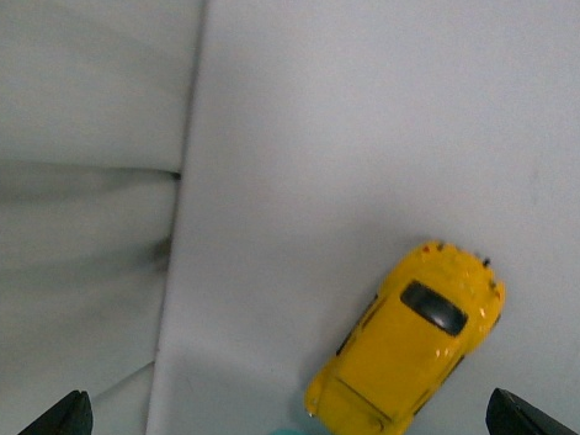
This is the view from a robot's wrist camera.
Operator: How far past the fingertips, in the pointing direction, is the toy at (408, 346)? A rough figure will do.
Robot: 8 cm
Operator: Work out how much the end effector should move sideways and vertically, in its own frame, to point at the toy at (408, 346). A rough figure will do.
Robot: right by 6 cm, down by 5 cm
